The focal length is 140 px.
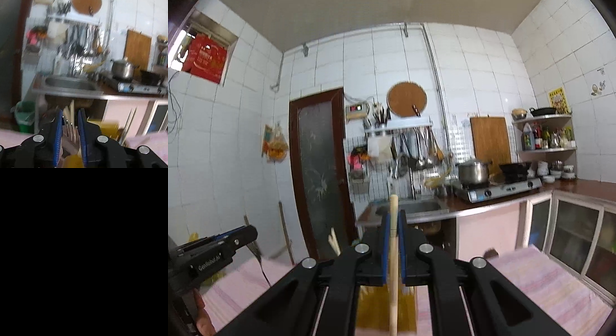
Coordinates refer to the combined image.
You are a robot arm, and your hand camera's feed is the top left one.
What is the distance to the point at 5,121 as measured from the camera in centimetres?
154.1

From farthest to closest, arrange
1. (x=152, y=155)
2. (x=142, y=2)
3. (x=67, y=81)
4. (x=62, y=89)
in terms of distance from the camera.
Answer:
(x=142, y=2) > (x=67, y=81) > (x=62, y=89) > (x=152, y=155)

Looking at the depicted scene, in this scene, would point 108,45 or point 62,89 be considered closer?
point 62,89

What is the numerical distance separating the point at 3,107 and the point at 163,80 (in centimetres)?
233.2

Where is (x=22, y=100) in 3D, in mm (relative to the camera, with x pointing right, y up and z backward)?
(-729, -203, -1509)

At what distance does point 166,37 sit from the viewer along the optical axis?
1619mm

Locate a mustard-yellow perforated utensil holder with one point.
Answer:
(83, 166)

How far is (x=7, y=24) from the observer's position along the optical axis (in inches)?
48.43

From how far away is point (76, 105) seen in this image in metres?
1.143

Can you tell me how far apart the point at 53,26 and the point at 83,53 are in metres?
0.410

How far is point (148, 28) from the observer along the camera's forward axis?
1671 mm

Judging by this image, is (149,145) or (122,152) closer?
(122,152)

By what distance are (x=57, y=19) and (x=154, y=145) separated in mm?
1349

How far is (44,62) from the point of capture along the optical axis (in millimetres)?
1442

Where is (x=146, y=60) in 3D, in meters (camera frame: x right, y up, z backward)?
(0.896, 0.317, -1.767)

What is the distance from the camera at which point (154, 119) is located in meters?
1.376

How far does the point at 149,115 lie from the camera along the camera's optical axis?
52.70 inches

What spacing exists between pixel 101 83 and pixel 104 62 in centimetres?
30.9
